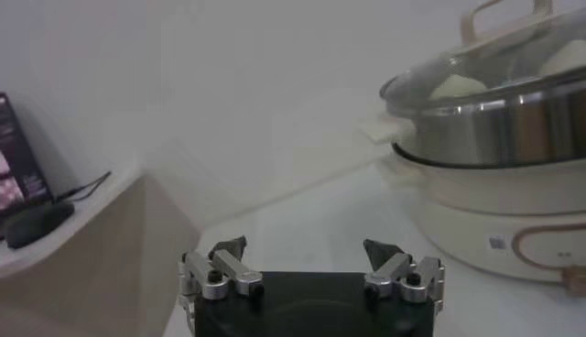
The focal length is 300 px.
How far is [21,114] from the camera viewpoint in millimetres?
631

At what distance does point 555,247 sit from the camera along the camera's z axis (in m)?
0.279

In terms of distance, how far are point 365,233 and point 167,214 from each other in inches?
19.27

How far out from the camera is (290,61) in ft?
2.084

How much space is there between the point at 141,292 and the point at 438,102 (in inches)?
33.48

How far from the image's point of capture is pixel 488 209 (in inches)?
11.72

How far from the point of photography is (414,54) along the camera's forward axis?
0.646 meters

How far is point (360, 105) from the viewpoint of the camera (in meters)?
0.678

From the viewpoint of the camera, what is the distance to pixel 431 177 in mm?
330

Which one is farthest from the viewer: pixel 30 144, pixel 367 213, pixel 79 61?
pixel 30 144

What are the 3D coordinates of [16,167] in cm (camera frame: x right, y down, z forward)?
(-56.9, -0.5, 61.2)

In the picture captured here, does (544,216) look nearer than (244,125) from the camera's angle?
Yes

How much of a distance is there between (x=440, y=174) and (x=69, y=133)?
734 millimetres

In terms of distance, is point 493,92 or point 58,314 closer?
point 493,92

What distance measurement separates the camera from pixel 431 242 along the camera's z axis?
42.4cm

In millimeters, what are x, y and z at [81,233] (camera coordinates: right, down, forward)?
(-518, 157, 727)

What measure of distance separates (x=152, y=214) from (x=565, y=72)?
768 millimetres

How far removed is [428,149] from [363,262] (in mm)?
205

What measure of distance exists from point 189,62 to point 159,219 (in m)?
0.379

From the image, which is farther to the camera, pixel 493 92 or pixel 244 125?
pixel 244 125

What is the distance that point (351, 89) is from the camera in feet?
2.180

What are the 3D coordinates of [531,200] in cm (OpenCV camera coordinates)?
(21.4, 2.7, 26.9)

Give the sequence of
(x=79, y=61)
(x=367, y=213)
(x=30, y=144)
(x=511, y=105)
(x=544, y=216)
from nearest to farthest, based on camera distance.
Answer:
(x=511, y=105), (x=544, y=216), (x=367, y=213), (x=79, y=61), (x=30, y=144)
